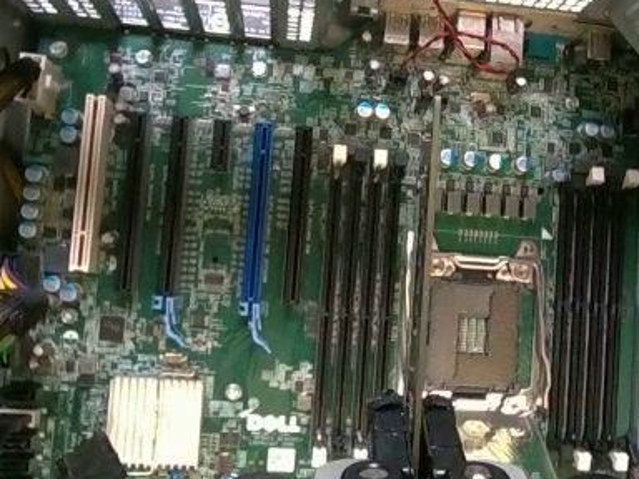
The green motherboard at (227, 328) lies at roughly 33.3 cm from the camera.
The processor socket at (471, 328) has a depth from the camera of 33.9 cm.
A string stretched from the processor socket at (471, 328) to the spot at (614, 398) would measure 8.7 cm.
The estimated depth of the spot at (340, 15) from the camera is 33.4 cm.
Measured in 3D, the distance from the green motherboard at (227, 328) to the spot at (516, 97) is 19.7 cm.
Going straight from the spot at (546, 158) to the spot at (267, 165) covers 15.1 cm.
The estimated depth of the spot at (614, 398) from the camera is 34.0 cm.
